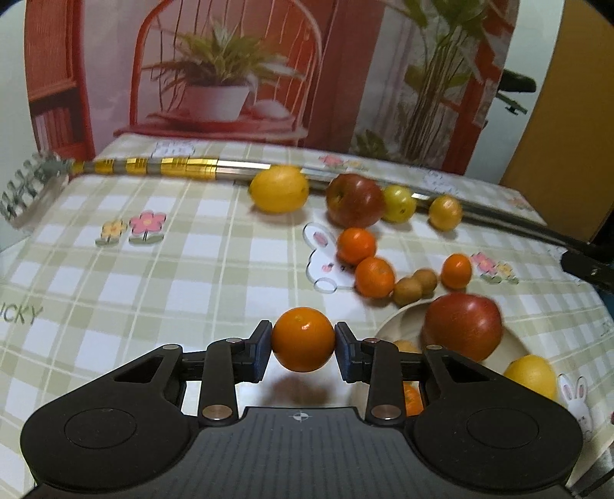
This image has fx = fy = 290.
The camera is separated from the spot at x=363, y=365 by 102mm.
The camera is separated from the plate seen at x=399, y=323 by 211mm.
The camera is separated from the small orange fruit seen at x=413, y=399 by 151mm.
The camera is separated from the spot at x=191, y=123 by 569mm.
The camera is separated from the spot at x=193, y=238 by 270mm.
The camera is separated from the spot at x=226, y=234 by 281mm.
Given the spot at x=337, y=397 and the spot at x=424, y=208, the farther one from the lens is the spot at x=424, y=208.
From where the picture was taken, the spot at x=116, y=302 is about 202mm away.
